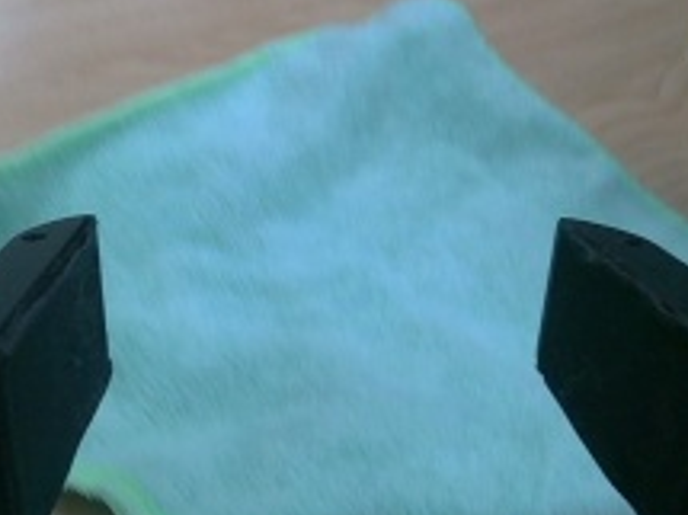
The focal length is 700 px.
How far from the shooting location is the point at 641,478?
0.083 m

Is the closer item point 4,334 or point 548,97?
point 4,334

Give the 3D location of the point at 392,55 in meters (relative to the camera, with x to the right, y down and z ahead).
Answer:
(0.018, -0.077, 0.272)

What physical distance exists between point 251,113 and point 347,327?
8.6cm

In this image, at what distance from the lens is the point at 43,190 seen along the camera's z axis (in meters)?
0.192

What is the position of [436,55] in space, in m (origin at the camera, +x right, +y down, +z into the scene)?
(0.036, -0.080, 0.281)

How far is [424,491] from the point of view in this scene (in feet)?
0.572

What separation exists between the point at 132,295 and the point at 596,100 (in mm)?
240

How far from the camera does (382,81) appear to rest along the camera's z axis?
0.883 feet

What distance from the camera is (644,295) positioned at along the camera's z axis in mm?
83

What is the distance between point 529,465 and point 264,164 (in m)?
0.125

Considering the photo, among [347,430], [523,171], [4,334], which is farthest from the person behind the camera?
[523,171]

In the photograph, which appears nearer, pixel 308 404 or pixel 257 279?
pixel 308 404

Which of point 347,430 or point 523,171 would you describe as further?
point 523,171

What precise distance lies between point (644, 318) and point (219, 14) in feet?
0.782

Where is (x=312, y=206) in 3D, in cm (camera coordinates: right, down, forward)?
(-1.1, -1.7, 23.3)

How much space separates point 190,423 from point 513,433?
0.092 m

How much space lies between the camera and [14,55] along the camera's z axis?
22.9cm

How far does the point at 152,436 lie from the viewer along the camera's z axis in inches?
6.57

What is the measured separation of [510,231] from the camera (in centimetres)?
25.7

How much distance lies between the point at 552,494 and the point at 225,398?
0.300 feet

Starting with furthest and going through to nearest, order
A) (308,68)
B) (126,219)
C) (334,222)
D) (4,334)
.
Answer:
(308,68), (334,222), (126,219), (4,334)

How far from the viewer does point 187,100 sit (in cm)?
23.7
